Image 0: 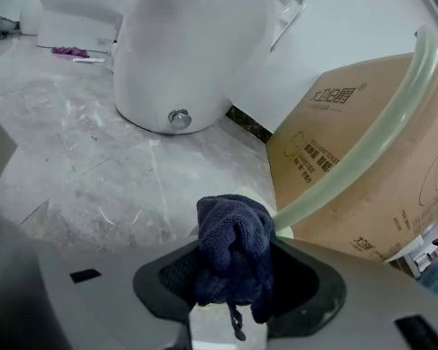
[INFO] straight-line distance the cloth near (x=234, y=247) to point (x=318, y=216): 10 in
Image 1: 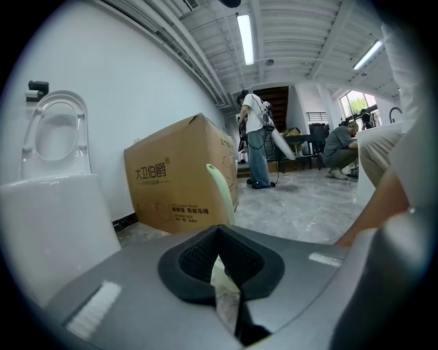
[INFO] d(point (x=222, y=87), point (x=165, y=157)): 115 in
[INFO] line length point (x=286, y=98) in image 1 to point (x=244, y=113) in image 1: 126 in
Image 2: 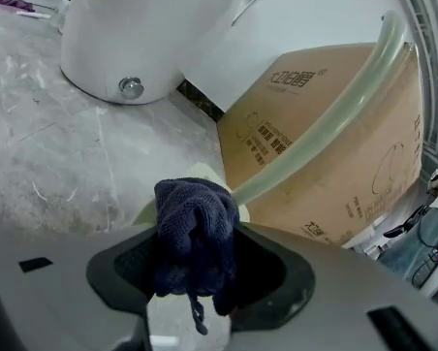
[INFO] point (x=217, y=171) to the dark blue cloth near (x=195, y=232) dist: 16 in
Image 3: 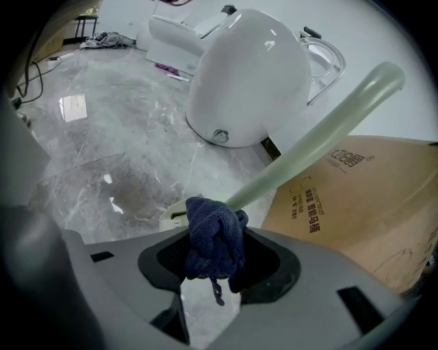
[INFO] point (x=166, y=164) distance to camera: 10 in
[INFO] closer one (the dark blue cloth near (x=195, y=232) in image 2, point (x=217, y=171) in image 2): the dark blue cloth near (x=195, y=232) in image 2
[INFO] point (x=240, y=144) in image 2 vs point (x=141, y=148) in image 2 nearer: point (x=141, y=148) in image 2
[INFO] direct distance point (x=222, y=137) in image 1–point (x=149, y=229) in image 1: 33 in
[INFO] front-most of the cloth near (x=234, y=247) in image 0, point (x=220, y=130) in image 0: the cloth near (x=234, y=247) in image 0
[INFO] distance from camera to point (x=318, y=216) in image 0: 9 in
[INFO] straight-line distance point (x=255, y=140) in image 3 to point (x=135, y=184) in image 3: 23 in
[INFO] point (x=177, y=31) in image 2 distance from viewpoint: 8 in
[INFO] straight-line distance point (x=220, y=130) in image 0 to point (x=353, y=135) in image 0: 21 in
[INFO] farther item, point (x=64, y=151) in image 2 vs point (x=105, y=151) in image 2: point (x=105, y=151) in image 2
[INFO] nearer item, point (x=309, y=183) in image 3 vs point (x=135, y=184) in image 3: point (x=135, y=184) in image 3
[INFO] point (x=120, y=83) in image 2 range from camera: 9 in
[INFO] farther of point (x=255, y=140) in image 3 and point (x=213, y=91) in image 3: point (x=255, y=140) in image 3
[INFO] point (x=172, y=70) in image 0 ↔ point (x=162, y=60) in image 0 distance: 1 in
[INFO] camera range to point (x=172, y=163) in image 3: 10 in
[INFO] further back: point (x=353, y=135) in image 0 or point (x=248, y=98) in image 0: point (x=248, y=98) in image 0
